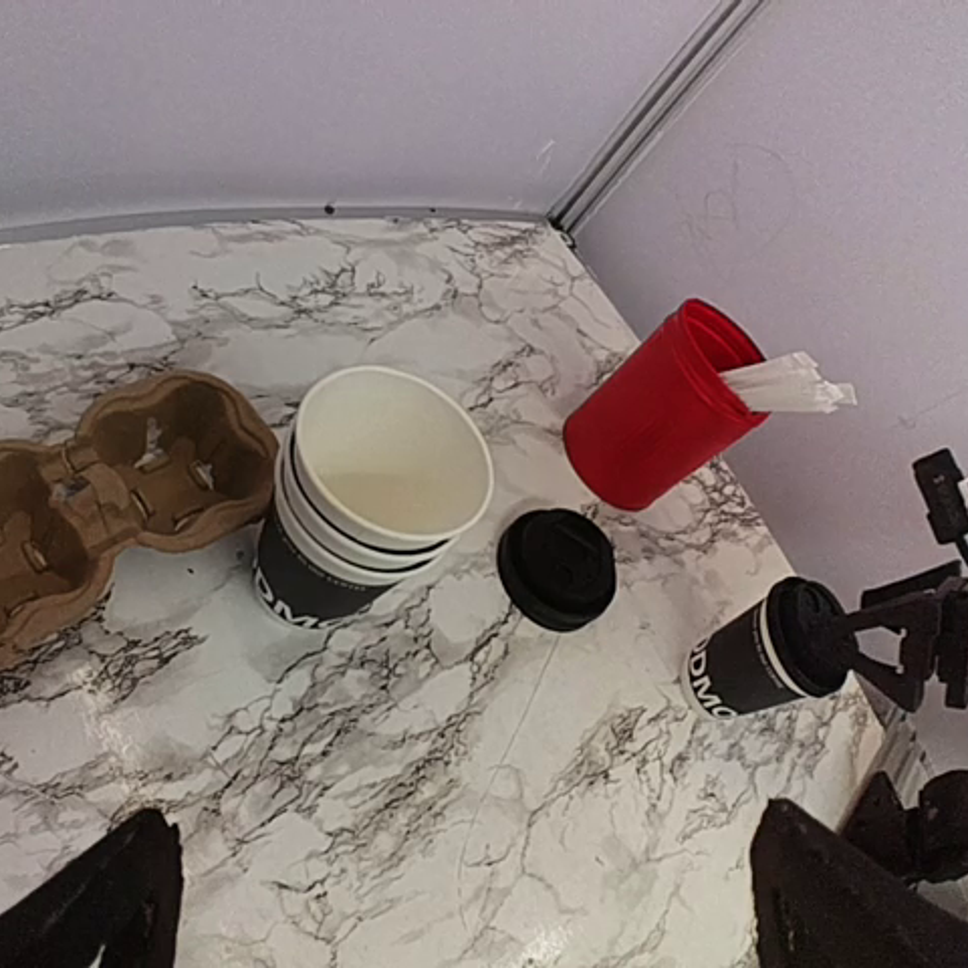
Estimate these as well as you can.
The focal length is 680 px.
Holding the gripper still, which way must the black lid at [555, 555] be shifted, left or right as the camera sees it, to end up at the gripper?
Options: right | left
left
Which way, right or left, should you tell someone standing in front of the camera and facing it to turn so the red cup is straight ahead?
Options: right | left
left
